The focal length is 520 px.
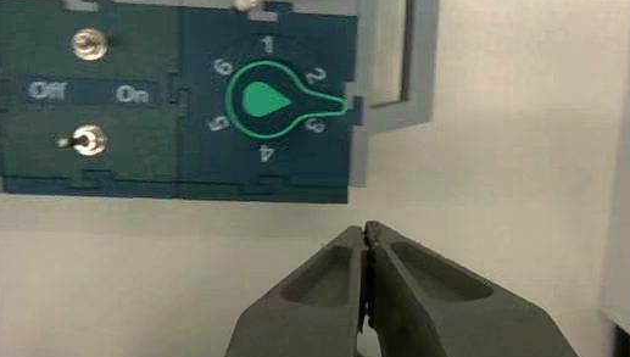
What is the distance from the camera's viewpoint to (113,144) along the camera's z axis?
0.979 feet

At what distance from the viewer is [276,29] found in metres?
0.290

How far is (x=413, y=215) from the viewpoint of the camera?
0.403 meters

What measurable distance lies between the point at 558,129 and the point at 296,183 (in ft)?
0.731

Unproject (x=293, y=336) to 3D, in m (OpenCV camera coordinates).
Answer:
(-0.003, 0.023, 0.078)

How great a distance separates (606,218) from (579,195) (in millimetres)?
31

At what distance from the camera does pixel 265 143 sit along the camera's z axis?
30.0 centimetres

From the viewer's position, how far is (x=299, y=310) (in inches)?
3.39

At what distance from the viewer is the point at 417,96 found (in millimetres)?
300

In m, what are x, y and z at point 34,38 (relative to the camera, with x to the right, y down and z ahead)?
(-0.155, -0.078, 0.287)

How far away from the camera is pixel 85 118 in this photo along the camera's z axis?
29.5cm

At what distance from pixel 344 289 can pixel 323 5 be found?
0.226m

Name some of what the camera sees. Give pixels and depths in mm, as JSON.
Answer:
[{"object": "knob", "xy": [267, 100], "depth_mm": 276}]

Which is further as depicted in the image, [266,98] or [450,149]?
[450,149]

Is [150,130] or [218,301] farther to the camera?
[218,301]

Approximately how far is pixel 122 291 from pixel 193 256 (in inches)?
2.38

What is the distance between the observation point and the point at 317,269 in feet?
0.339

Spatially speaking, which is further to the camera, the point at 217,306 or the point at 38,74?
the point at 217,306
